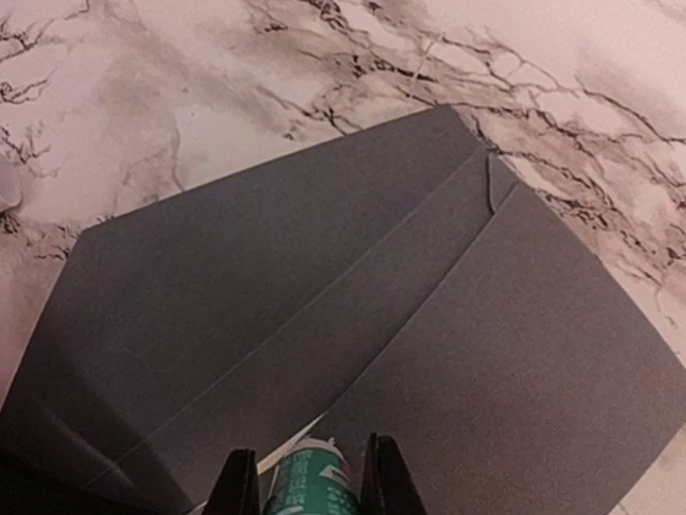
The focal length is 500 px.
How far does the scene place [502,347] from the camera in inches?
5.31

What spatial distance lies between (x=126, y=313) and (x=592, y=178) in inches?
5.98

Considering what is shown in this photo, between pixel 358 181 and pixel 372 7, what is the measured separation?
6.8cm

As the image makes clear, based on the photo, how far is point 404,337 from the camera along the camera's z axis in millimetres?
136

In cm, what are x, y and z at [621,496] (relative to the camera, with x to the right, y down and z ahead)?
(8.6, 7.4, 12.6)

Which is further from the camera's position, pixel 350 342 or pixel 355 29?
pixel 355 29

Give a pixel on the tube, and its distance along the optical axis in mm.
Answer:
(306, 512), 72 mm

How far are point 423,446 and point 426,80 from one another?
0.368 ft

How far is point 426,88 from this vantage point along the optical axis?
0.15 meters

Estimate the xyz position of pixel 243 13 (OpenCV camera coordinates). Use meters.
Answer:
(-0.035, -0.088, 0.163)

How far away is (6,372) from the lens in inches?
5.41

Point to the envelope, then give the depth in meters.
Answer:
(274, 266), 0.142 meters

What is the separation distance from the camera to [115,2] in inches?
6.60

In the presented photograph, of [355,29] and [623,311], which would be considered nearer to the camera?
[623,311]

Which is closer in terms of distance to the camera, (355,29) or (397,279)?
(397,279)

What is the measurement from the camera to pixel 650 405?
0.13 m

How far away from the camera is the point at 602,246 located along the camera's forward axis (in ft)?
0.47

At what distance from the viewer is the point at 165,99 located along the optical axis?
156mm

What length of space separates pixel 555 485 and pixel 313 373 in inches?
3.07
